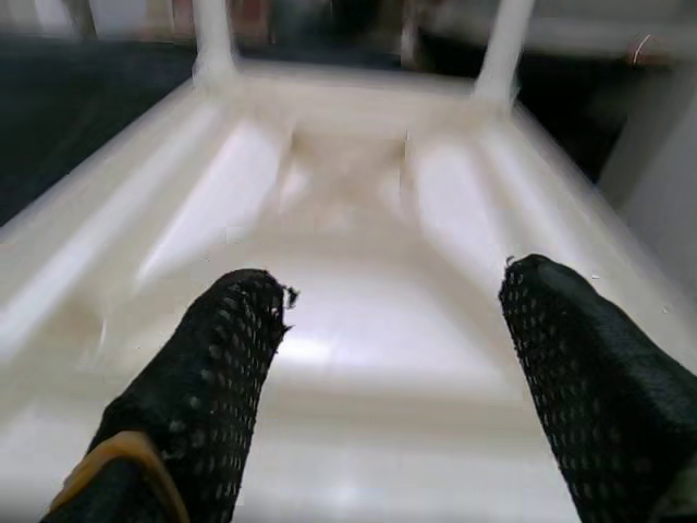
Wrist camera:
Compute the depth of point (246,414) in camera coordinates.

The camera is 7.7cm from point (246,414).

Quick one: point (263,352) or point (191,337), which is farther out from the camera?

That's point (263,352).

how far away is point (175,349) from the camera in this shot

Estimated at 6.5cm.

Tell me the distance from the viewpoint to point (212,328).

Looks like 7.0cm.

What distance separates point (191,337) from point (263,352)?

They're about 2.2cm apart.

What's the distance to point (576,441) from the camera position?

6.8cm or so.

Point (168,378) is less than 2cm from camera, true? Return a boolean.

false

what's the real distance point (175,349) to point (246,414)

Roughly 2.0cm.

